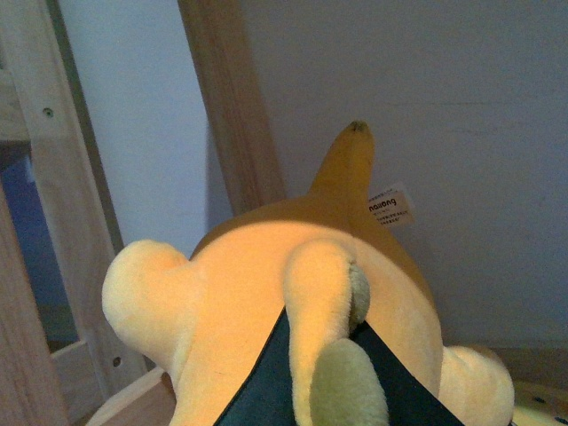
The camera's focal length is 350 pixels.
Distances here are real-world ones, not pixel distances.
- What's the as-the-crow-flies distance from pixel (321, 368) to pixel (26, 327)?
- Around 148 mm
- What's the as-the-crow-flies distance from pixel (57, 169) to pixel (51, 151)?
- Around 25 mm
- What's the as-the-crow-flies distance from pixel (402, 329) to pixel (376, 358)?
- Around 54 mm
